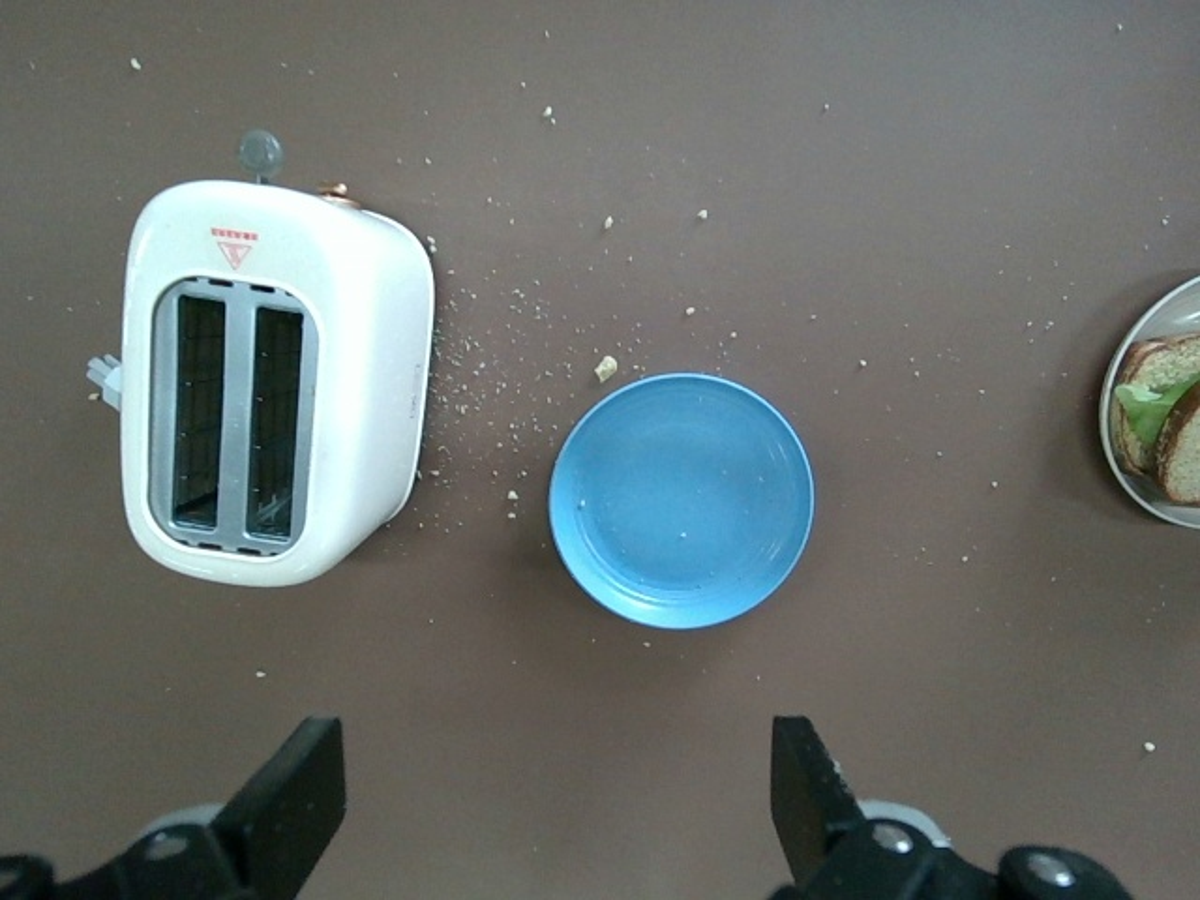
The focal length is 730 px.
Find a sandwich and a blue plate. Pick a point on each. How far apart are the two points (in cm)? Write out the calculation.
Sandwich: at (1155, 411), depth ≈ 51.4 cm
Blue plate: at (681, 486), depth ≈ 55.8 cm
Gap in the image plane ≈ 33.9 cm
Depth gap = 55.8 - 51.4 = 4.4 cm
Straight-line distance = sqrt(gap in the image plane^2 + depth gap^2) = sqrt(33.9^2 + 4.4^2) = 34.2 cm
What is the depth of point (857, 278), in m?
0.531
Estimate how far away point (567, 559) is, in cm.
54.9
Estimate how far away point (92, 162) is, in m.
0.510
